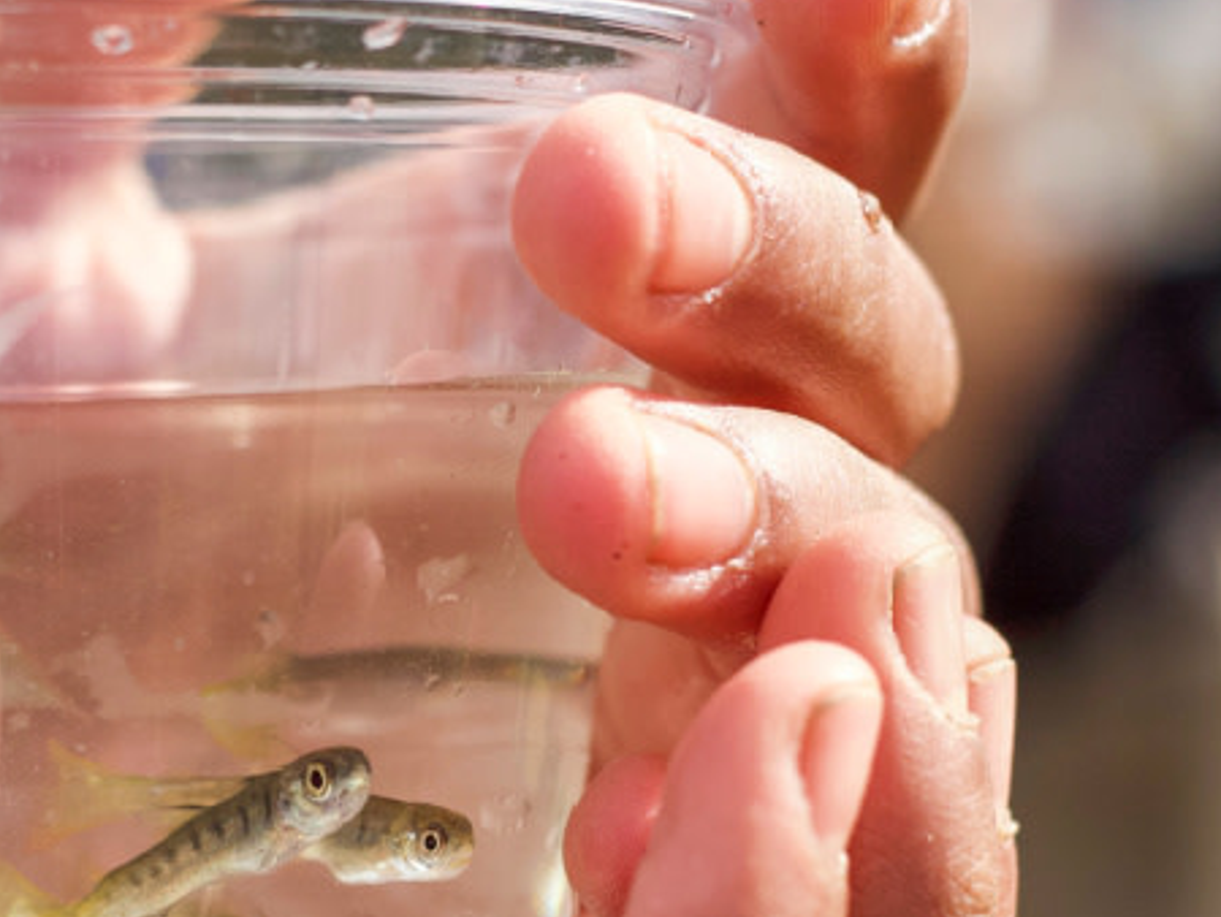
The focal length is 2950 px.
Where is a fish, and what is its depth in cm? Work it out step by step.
Pixel: (340, 850)
Edge pixels: (55, 782), (476, 850)
Apparent span = sqrt((476 - 55)^2 + (850 - 782)^2) = 426 px
True span ≈ 3.3 cm
Distance = focal length * true span / apparent span = 2950 * 3.3 / 426 = 22.9 cm
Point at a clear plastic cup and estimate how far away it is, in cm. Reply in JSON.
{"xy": [47, 476], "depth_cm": 21.8}
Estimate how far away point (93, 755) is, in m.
0.22
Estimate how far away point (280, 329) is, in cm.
25.7
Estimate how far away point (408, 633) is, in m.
0.23
